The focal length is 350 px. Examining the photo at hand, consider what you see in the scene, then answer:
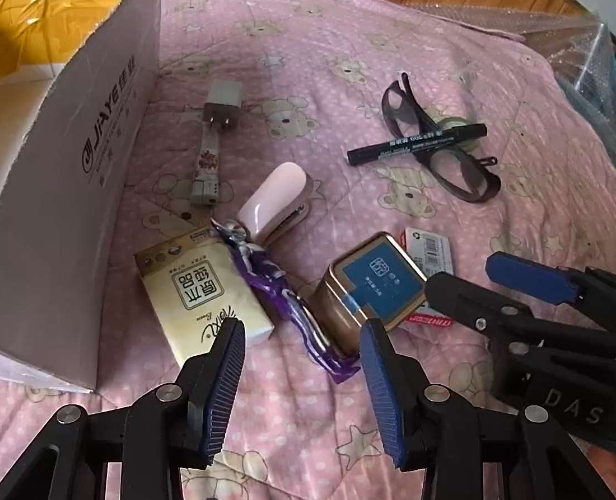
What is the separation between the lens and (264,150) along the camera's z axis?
271 millimetres

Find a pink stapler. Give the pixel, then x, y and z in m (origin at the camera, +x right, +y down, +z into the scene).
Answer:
(273,203), at (-0.021, -0.028, 0.208)

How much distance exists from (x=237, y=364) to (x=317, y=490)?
0.111m

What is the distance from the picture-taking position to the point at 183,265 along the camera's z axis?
0.595 feet

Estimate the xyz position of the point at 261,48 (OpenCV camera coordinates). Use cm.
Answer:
(-5.3, -23.6, 35.3)

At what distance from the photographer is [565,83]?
0.638 metres

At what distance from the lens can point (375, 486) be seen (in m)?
0.160

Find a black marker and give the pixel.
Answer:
(416, 145)

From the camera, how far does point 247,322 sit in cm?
17.4

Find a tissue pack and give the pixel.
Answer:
(203, 298)

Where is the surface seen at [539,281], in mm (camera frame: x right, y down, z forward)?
(129, 19, 162)

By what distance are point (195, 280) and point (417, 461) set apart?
5.72 inches

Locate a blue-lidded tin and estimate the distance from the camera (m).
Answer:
(371, 287), 0.176 m

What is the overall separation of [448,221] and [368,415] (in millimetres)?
175

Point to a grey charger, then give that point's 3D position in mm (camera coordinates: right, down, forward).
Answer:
[223,105], at (-69, -118, 261)

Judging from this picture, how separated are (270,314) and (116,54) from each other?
18.3 cm

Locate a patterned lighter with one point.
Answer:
(206,173)

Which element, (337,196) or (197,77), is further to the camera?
(197,77)

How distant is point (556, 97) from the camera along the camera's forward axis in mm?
554

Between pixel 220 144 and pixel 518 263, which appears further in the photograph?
pixel 220 144

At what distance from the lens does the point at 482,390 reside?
192 millimetres

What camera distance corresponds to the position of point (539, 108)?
1.580 ft

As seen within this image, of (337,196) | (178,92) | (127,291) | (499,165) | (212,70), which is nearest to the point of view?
(127,291)
